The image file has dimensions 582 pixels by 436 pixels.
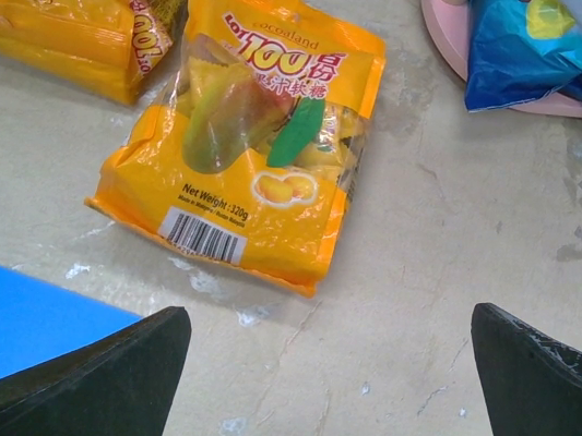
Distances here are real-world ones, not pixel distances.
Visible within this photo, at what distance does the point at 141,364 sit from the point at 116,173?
0.142 metres

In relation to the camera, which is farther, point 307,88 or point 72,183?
point 72,183

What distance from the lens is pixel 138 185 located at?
0.243 m

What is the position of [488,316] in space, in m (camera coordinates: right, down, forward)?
(0.056, 0.028, 0.125)

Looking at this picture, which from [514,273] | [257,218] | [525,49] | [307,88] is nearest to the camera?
[257,218]

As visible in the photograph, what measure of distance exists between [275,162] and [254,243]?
0.149 feet

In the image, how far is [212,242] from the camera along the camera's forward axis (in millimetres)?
255

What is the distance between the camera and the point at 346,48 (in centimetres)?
30.2

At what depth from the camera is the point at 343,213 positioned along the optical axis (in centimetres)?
26.1

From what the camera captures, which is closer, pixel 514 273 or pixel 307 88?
pixel 307 88

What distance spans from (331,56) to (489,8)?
0.120m

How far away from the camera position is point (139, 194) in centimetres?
24.4

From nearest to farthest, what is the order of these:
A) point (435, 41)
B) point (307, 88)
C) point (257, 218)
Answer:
point (257, 218)
point (307, 88)
point (435, 41)

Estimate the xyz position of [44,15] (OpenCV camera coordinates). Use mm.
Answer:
(-133, -110, 280)

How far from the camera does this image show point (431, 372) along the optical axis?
0.305 metres

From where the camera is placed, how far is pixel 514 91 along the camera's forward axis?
307mm

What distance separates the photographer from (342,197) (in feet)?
0.866

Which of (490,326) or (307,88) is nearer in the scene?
(490,326)

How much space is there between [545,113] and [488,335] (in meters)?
0.297

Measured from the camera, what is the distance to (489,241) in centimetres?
33.4

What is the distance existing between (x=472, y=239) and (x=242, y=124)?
187 mm

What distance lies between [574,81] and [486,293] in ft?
0.557

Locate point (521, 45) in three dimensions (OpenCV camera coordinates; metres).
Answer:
(0.156, -0.118, 0.303)
